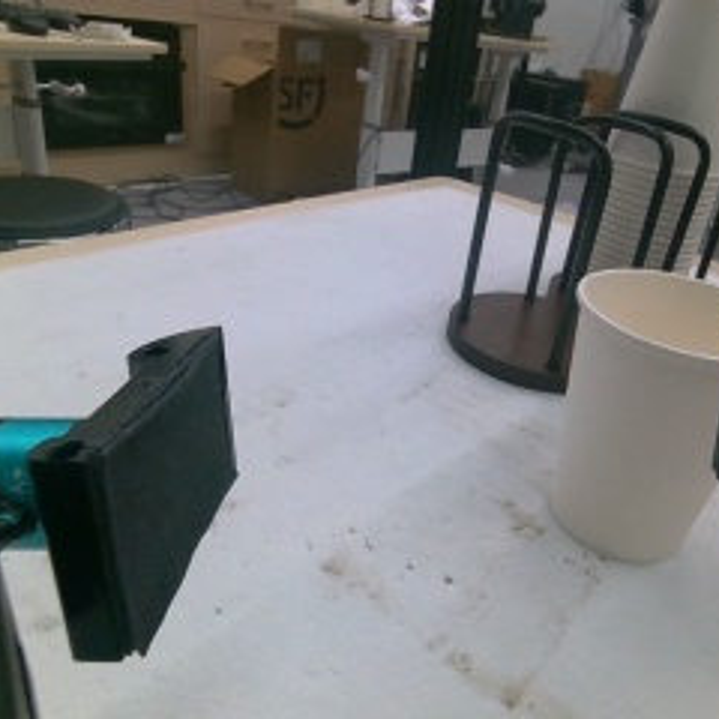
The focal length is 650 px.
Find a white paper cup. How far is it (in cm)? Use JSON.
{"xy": [633, 480], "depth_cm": 22.3}
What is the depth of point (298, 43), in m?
2.541
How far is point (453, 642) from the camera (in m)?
0.199
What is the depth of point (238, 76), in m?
2.624
